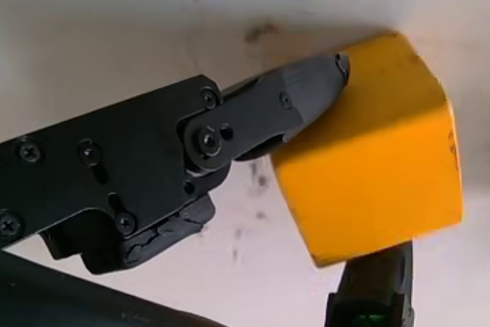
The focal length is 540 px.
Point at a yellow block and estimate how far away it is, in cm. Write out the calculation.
Position in the image: (369, 178)
Endpoints: (277, 177), (452, 118)
Size in the image = √((452 − 277)² + (177 − 118)²) = 185 px
Actual size ≈ 4.6 cm
Distance = focal length × actual size / size in the image = 540 × 4.6 / 185 = 13.4 cm
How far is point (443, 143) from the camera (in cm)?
13.4
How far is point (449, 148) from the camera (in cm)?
13.5
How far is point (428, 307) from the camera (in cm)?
37.4
